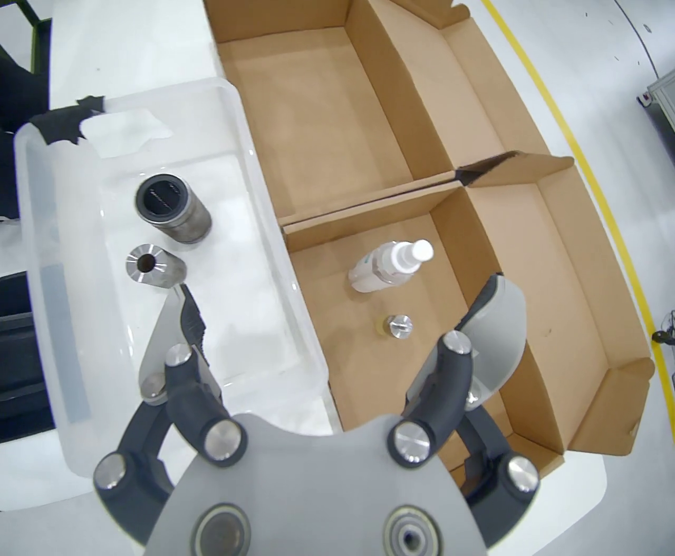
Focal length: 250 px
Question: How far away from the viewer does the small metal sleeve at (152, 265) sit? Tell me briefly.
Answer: Roughly 0.24 metres.

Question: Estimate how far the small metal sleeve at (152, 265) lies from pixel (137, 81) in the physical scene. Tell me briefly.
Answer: Around 0.27 metres.

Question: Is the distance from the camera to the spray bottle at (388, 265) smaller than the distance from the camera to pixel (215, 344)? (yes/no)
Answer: yes

